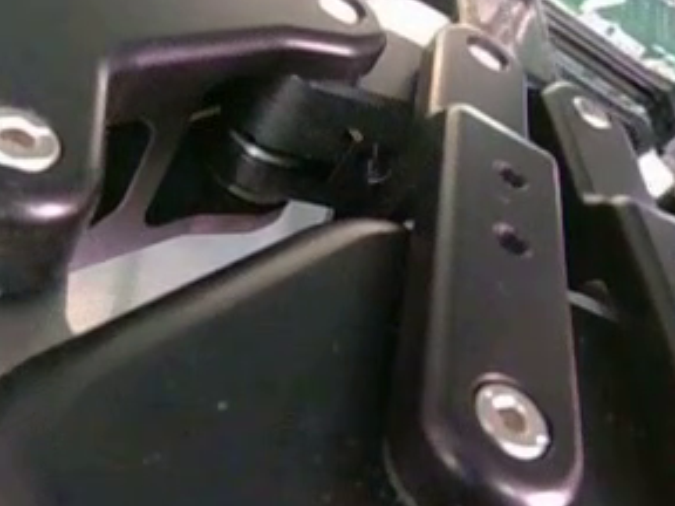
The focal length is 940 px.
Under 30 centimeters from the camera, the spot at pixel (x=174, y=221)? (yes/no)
Yes
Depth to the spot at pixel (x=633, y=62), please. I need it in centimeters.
19.8 centimeters
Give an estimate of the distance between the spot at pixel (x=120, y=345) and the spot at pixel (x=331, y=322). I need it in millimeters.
17 millimeters
